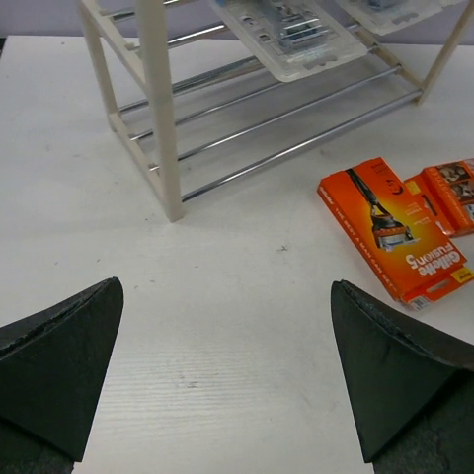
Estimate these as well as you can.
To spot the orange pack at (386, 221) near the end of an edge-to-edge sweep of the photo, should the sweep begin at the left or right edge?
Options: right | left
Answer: left
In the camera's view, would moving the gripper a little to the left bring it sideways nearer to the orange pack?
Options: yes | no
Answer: no
